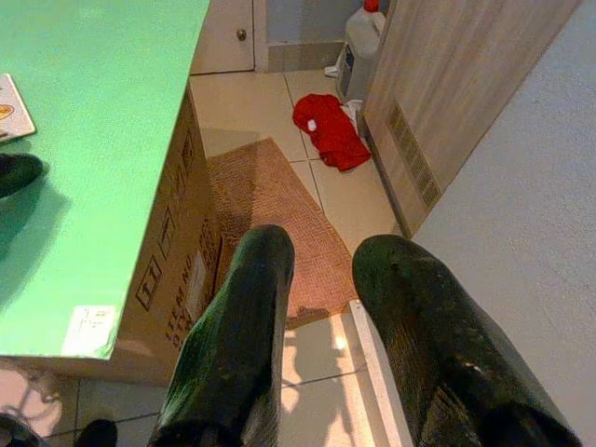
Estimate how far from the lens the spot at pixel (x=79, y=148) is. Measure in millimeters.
about 268 millimeters
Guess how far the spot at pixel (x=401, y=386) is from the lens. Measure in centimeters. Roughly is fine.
about 8 centimeters
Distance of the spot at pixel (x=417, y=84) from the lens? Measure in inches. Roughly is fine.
about 27 inches
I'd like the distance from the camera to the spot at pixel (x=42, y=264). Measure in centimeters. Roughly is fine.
about 23 centimeters
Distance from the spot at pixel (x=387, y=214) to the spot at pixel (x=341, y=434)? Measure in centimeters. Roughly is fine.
about 47 centimeters
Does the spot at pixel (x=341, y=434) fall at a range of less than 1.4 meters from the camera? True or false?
true
